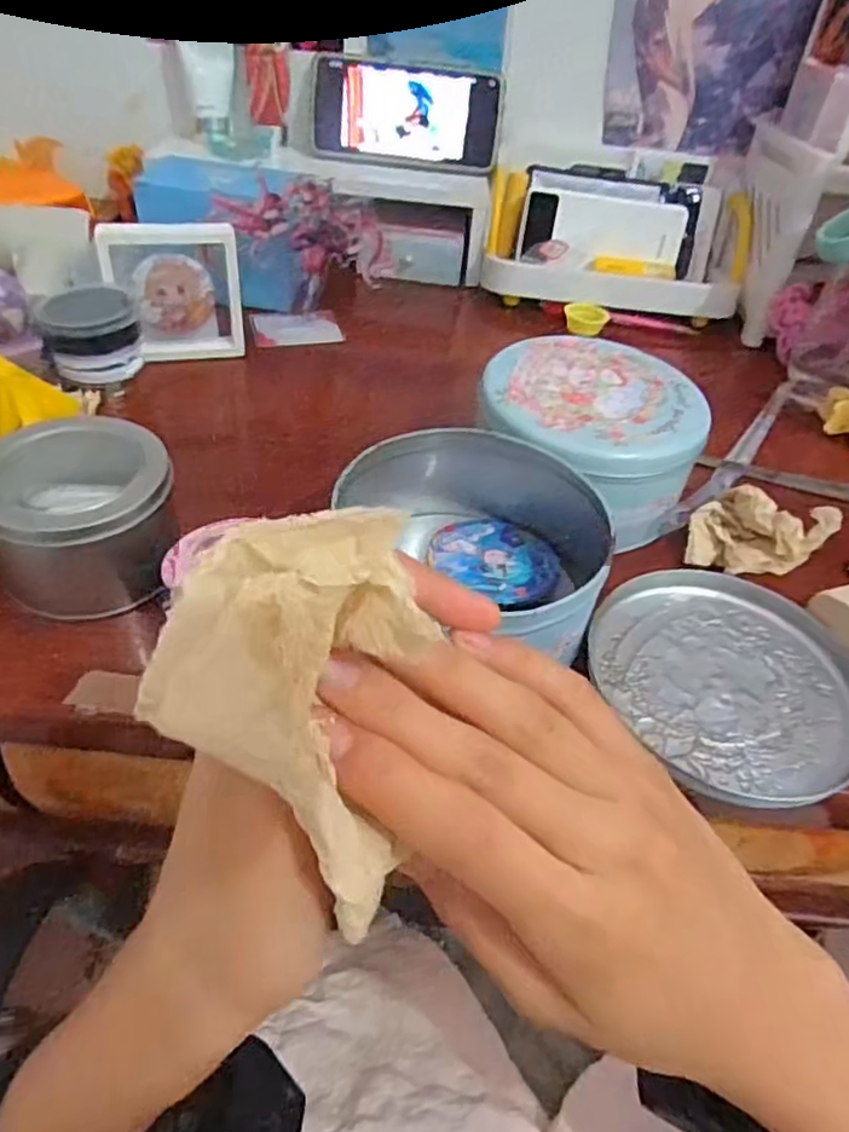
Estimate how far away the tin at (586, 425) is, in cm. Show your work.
Opposite edges: (495, 353), (667, 519)
Physical size parallel to the image plane ≈ 14.2 cm
Size in pixels = √((667 - 495)² + (519 - 353)²) = 239 px
Focal length ≈ 730 px
Depth = focal length · physical size / size in pixels = 730 · 14.2 / 239 = 43.4 cm
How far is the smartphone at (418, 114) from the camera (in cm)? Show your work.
Opposite edges: (312, 105), (497, 127)
Physical size parallel to the image plane ≈ 16.3 cm
Size in pixels = √((497 - 312)² + (127 - 105)²) = 186 px
Depth = focal length · physical size / size in pixels = 730 · 16.3 / 186 = 64.0 cm
